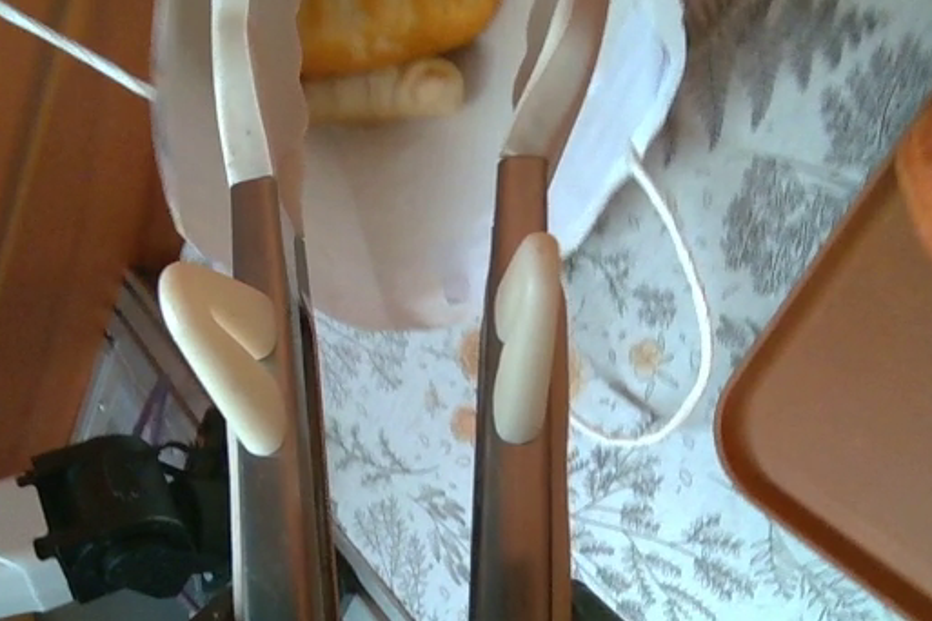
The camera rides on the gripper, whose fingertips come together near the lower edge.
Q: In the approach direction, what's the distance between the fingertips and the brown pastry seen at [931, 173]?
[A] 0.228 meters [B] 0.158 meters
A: [B]
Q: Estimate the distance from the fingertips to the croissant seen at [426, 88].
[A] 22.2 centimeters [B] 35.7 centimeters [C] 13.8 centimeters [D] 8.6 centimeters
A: [B]
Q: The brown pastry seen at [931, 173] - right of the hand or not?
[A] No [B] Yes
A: [B]
